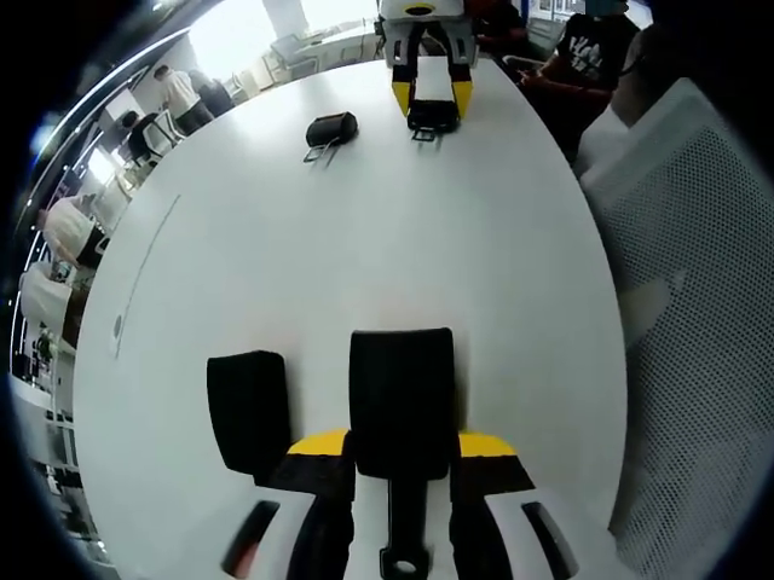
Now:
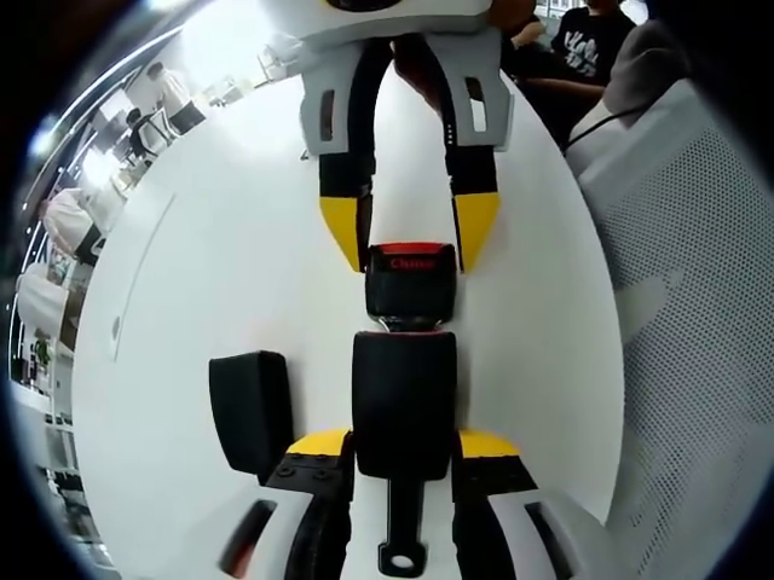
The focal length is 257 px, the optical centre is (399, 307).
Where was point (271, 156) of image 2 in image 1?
[271, 158]
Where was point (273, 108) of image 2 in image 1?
[278, 111]
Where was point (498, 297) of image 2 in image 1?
[498, 297]
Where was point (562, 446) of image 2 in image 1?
[564, 451]
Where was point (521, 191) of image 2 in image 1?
[522, 188]
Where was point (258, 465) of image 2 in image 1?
[255, 466]
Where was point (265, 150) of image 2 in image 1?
[265, 152]
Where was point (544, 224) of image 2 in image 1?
[546, 221]
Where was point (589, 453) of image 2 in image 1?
[592, 459]
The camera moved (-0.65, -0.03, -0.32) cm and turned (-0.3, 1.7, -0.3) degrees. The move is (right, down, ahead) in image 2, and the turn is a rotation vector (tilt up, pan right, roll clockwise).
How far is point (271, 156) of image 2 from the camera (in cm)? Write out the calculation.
Same point in image 1: (271, 158)
Lens distortion: too large to triangulate
Depth ≈ 22.9 cm
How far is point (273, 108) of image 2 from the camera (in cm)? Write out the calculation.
Same point in image 1: (278, 111)
Lens distortion: too large to triangulate
Depth ≈ 29.5 cm
